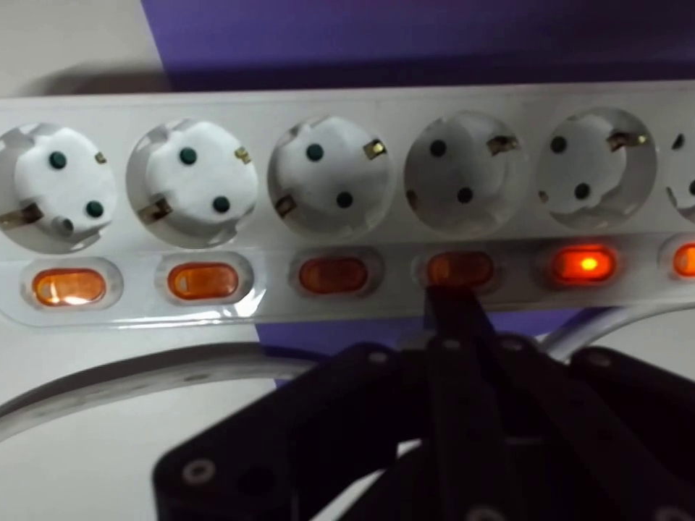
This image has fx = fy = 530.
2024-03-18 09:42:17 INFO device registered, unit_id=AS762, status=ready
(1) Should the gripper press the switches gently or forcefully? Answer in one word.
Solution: Gently
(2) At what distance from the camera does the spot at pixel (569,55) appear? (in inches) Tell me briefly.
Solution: Maybe 8 inches.
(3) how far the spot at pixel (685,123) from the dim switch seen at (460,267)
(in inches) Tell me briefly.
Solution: 3 inches
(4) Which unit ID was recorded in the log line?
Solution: AS762
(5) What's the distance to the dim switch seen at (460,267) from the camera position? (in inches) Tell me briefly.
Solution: 7 inches from the camera.
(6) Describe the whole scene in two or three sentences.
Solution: A white multi-socket power strip runs across the upper part of the view, with an orange switch below each round socket. It lies over a white and purple surface, with a pale cable curving beneath it. A black gripper extends up from the bottom edge toward the switches.
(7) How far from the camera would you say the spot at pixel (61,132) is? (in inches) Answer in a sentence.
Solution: The camera is 7 inches from the spot at pixel (61,132).
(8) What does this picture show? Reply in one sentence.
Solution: A black robotic gripper is reaching toward a white power strip with round sockets and orange switches.
